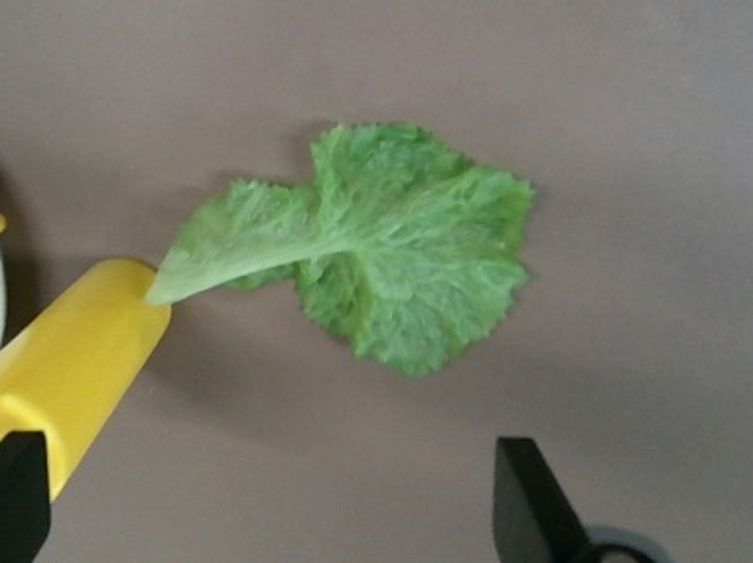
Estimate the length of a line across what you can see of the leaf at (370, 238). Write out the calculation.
True span ≈ 14.6 cm
Edge pixels: (219, 195), (524, 283)
Apparent span = √((524 − 219)² + (283 − 195)²) = 317 px
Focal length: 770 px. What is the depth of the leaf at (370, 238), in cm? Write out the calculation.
Distance from the camera = focal length × true span / apparent span = 770 × 14.6 / 317 = 35.5 cm
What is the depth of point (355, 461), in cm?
39.2
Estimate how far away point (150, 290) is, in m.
0.332
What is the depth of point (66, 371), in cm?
26.9
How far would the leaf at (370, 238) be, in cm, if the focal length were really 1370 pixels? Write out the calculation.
Distance from the camera = focal length × true span / apparent span = 1370 × 14.6 / 317 = 63.1 cm
